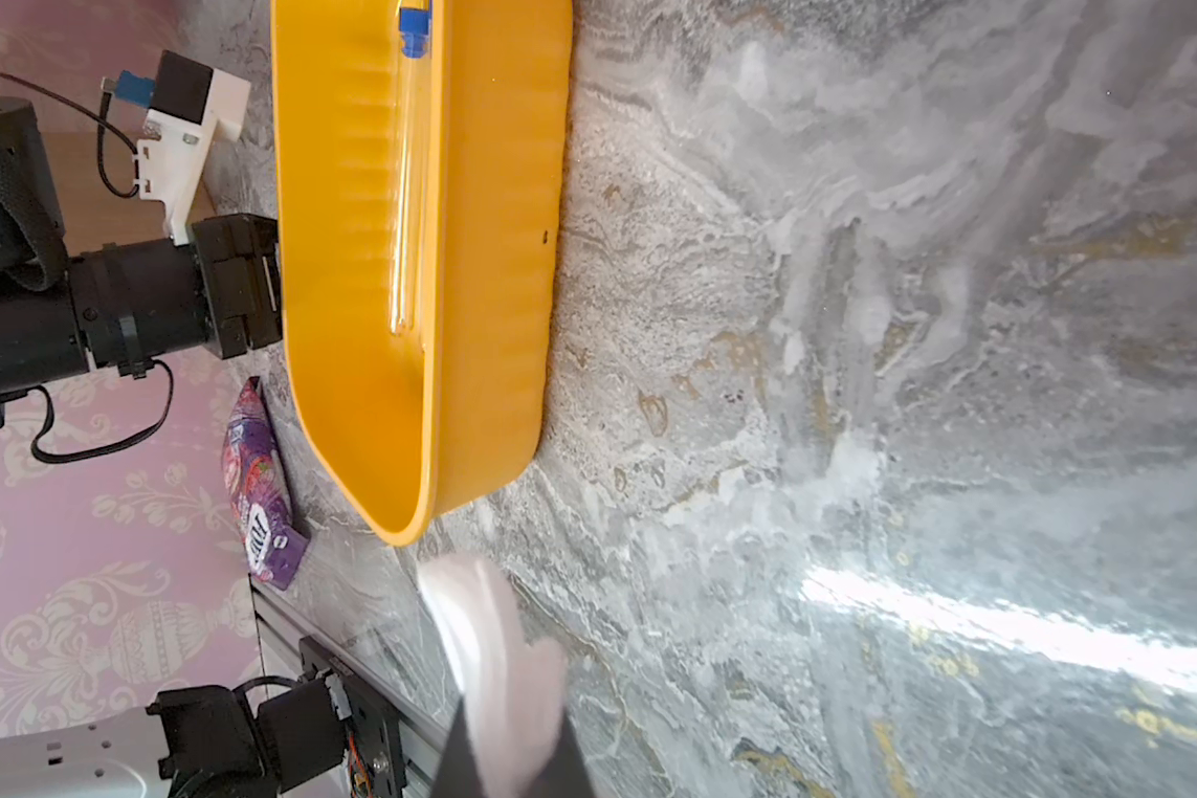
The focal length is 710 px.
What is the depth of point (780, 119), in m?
0.196
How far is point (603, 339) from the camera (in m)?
0.269
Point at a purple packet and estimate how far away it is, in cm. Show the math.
Location: (258, 485)
Opposite edges: (235, 402), (288, 586)
Span in pixels = √((288 − 235)² + (586 − 402)²) = 191 px
True span ≈ 17.2 cm
Depth = focal length × true span ÷ span in pixels = 710 × 17.2 ÷ 191 = 63.9 cm
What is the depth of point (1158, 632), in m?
0.141
